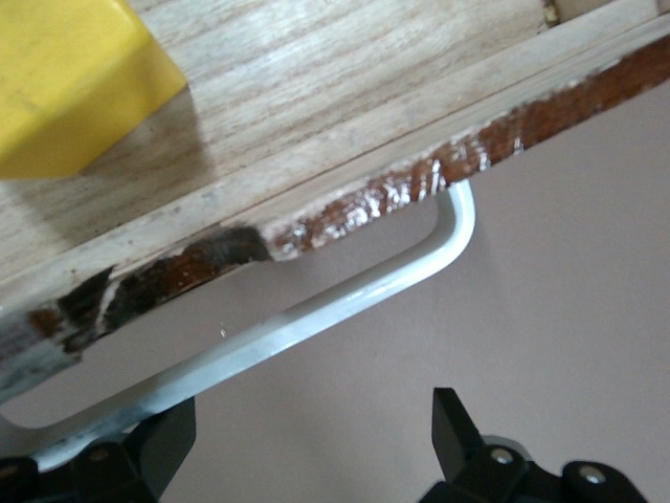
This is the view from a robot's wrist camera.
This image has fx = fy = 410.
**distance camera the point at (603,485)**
The camera is 0.093 m from the point at (603,485).

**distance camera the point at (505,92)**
The camera is 0.109 m from the point at (505,92).

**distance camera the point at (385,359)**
The camera is 0.291 m from the point at (385,359).

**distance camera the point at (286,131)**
The camera is 0.141 m from the point at (286,131).

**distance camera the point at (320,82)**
The camera is 0.140 m from the point at (320,82).

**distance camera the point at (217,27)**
The camera is 0.132 m from the point at (217,27).

